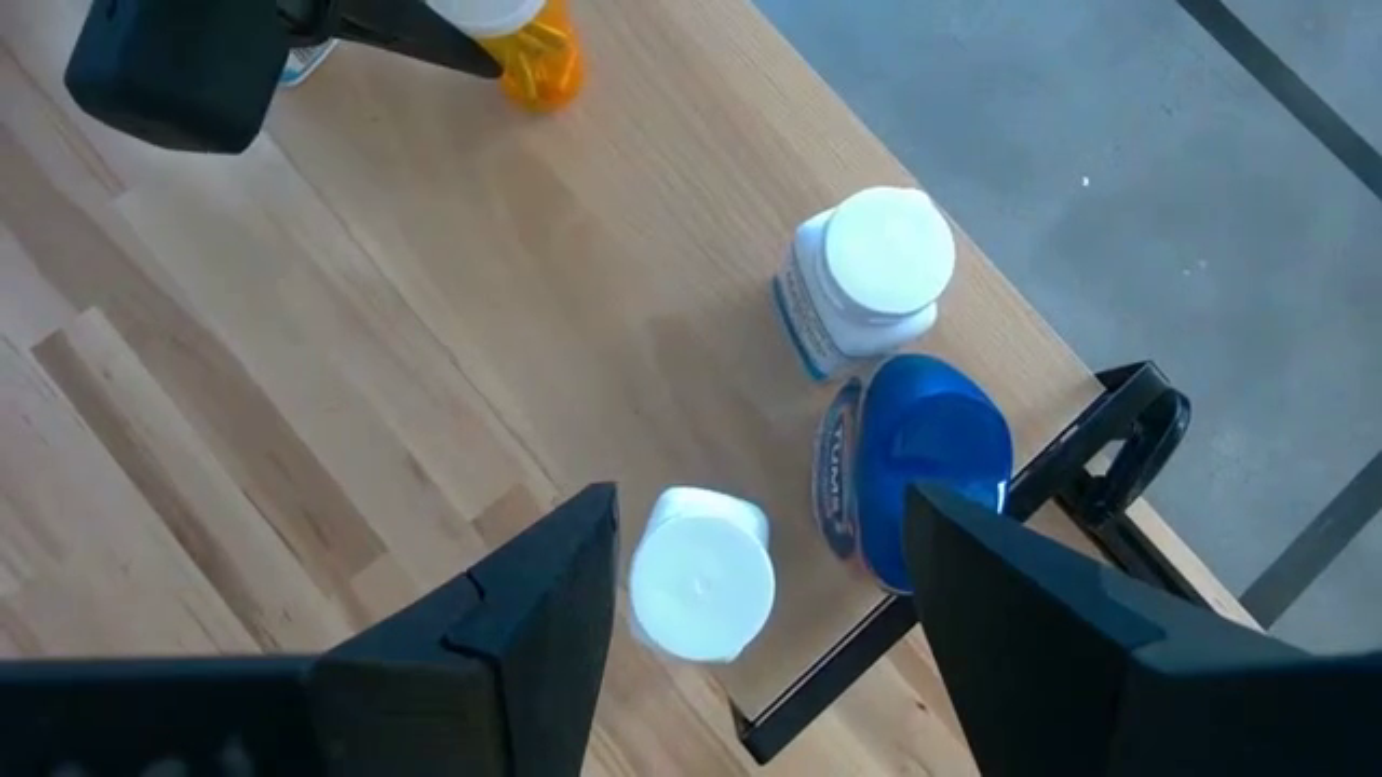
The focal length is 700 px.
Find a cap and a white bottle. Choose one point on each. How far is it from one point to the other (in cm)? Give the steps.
Cap: at (890, 238), depth ≈ 20.4 cm
White bottle: at (860, 281), depth ≈ 20.2 cm
Difference in the image plane ≈ 1.6 cm
Depth difference = 20.4 − 20.2 = 0.2 cm
Distance = √(difference in the image plane² + depth difference²) = √(1.6² + 0.2²) = 1.6 cm
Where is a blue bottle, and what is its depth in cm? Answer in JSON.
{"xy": [914, 428], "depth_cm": 19.0}
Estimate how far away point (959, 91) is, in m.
1.422
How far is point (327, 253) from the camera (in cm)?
43.4
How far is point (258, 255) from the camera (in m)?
0.431
